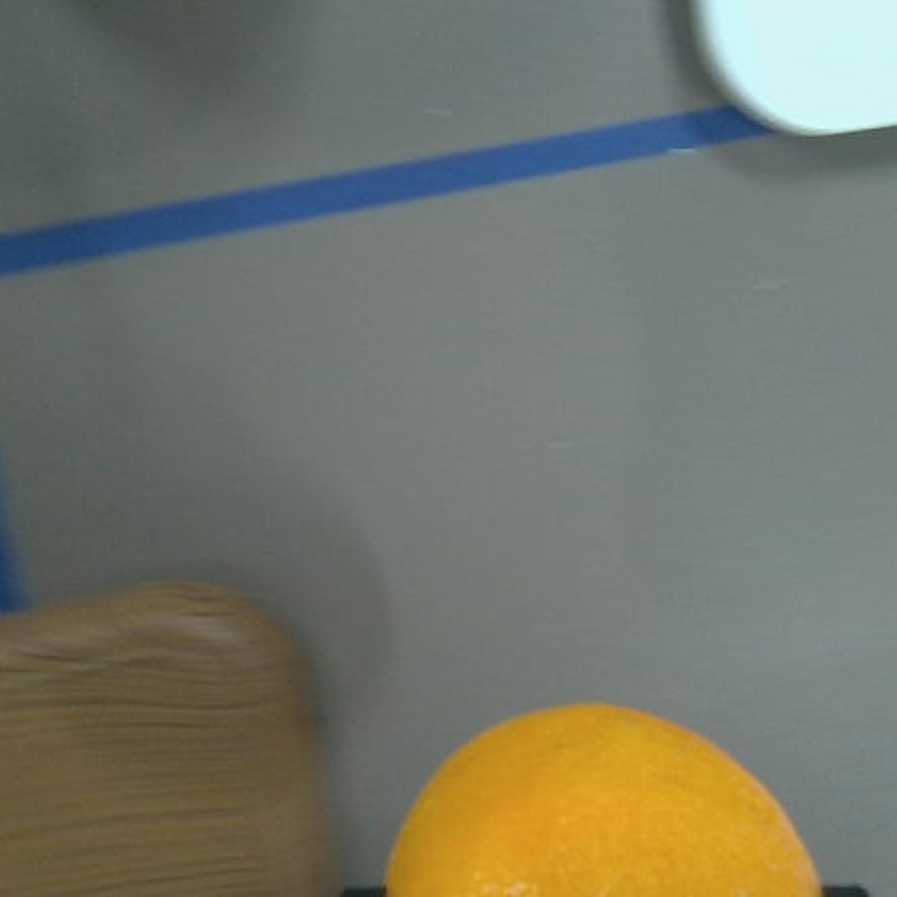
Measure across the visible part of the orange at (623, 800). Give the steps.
Real size: about 5.7 cm
Endpoints: (417, 800), (775, 800)
Apparent size = 775 - 417 = 358 px
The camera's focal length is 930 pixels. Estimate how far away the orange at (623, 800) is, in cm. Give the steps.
Distance = focal length * real size / apparent size = 930 * 5.7 / 358 = 14.8 cm
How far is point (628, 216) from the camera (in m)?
0.255
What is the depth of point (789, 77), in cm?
25.5
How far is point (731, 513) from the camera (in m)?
0.263
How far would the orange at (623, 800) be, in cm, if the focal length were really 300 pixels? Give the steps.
Distance = focal length * real size / apparent size = 300 * 5.7 / 358 = 4.8 cm
